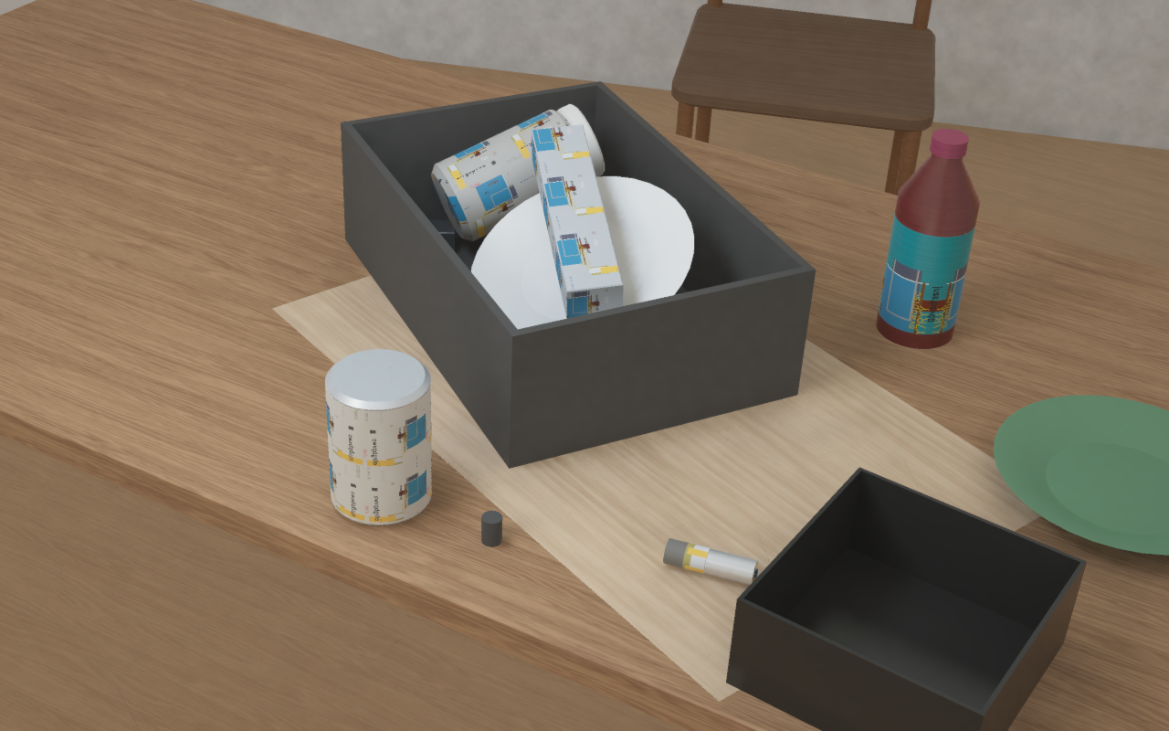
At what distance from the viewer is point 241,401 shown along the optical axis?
130.0cm

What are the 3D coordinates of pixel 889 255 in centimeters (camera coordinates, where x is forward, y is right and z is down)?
(139.3, 26.1, -9.4)

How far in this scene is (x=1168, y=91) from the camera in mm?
3608

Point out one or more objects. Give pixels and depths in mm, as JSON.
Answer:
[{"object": "can", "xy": [379, 437], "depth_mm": 1130}, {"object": "jar", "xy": [500, 174], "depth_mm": 1437}]

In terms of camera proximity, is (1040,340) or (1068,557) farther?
(1040,340)

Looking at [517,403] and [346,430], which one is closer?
[346,430]

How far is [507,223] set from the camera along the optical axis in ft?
4.58

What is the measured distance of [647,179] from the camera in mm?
1494

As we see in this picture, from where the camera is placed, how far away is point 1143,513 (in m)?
1.23

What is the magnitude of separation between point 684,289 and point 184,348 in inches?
17.39

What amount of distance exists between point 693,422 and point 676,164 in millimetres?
259

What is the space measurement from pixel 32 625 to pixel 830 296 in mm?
1317

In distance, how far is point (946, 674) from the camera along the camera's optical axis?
3.525 ft

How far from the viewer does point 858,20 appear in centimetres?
300.9

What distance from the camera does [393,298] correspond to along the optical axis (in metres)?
1.42

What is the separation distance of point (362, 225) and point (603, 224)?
260mm

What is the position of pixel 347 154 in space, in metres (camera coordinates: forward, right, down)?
(1.457, -0.212, -0.188)

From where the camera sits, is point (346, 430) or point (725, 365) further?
point (725, 365)
